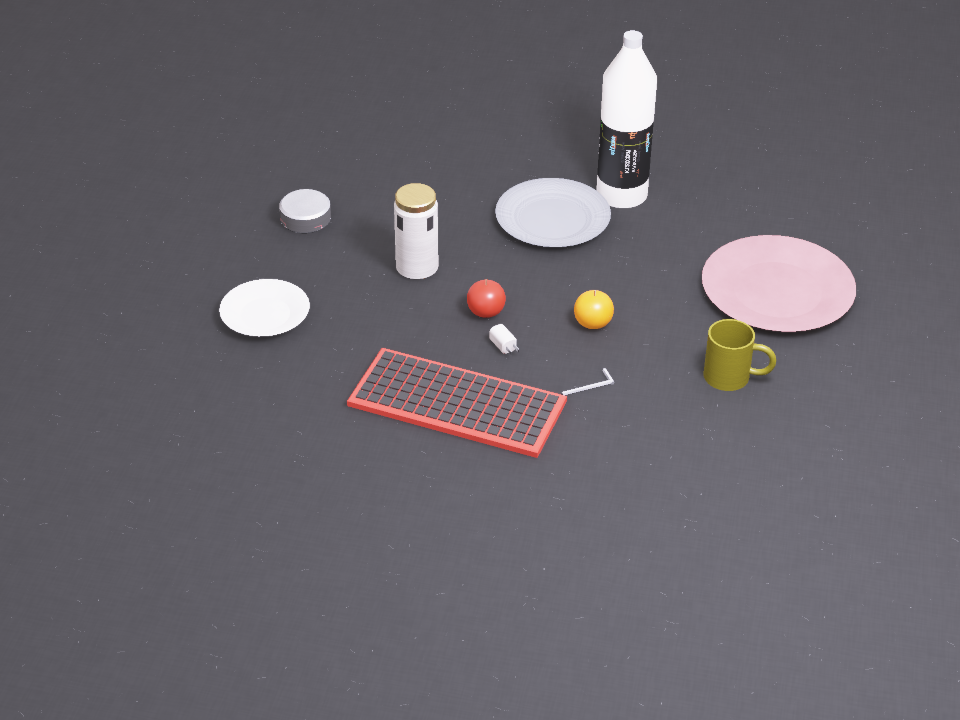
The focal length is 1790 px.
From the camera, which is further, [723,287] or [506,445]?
[723,287]

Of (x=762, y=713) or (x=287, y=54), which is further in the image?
(x=287, y=54)

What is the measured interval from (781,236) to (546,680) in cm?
99.7

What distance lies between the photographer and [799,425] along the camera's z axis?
8.687ft

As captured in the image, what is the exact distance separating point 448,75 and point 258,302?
735 mm

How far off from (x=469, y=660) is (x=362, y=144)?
3.876 ft

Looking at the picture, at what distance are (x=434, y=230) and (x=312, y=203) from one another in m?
0.260

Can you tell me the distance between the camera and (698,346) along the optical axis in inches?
109.46

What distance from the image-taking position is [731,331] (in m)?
2.712

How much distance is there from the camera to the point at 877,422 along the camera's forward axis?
2.654m

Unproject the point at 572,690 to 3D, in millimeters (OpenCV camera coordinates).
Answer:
(118, 420, 2278)

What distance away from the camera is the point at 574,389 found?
2.696m

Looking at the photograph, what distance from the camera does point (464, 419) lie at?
2633 mm

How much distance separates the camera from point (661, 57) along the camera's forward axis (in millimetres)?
3409

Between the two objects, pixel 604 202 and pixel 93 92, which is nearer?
pixel 604 202

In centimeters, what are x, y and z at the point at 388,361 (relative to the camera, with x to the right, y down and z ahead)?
(-13.9, 0.2, 272.5)

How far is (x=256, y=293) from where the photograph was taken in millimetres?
2858
